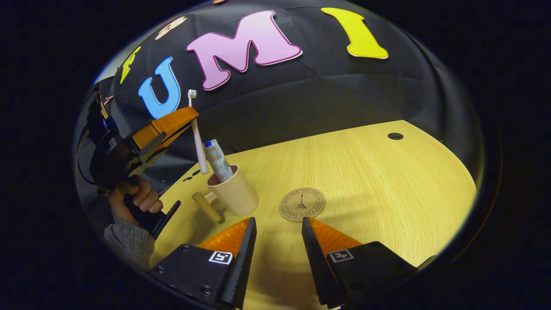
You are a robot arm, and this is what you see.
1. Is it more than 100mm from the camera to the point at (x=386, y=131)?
Yes
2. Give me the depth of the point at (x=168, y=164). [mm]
About 694mm
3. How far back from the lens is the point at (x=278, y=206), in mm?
About 243mm
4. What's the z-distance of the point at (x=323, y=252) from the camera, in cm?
About 7.4cm
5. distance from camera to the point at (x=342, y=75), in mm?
About 325mm
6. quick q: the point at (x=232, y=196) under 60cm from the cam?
Yes
